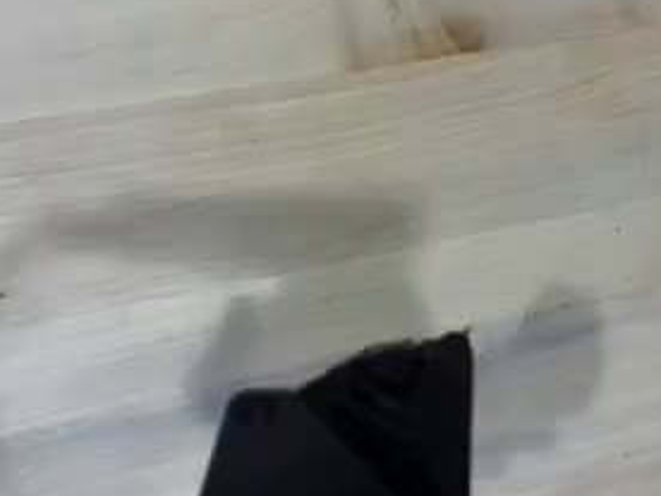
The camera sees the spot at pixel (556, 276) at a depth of 45.0 cm.
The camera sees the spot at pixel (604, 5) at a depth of 45.6 cm.
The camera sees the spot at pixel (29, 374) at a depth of 42.5 cm.
